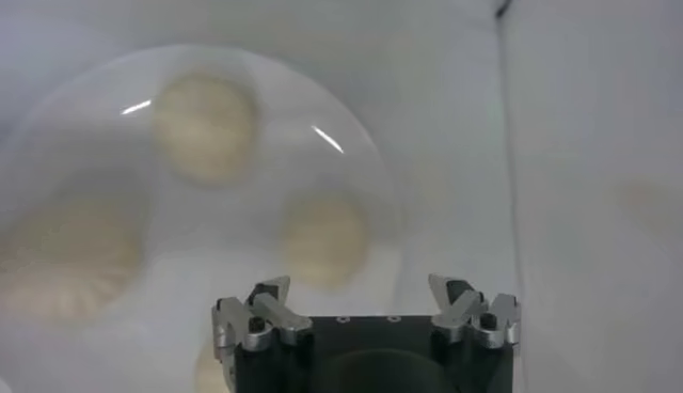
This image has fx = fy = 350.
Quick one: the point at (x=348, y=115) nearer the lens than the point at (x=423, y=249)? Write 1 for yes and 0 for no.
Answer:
1
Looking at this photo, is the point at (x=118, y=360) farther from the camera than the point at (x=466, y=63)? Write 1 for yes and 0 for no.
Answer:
0
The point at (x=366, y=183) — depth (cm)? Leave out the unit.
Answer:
34.3
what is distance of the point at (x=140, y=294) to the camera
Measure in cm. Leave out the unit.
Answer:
26.9
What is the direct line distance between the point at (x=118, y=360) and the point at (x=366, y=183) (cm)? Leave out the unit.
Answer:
24.9
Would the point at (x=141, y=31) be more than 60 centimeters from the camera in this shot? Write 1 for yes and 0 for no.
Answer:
0
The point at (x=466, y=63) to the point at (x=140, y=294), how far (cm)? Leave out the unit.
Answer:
41.3
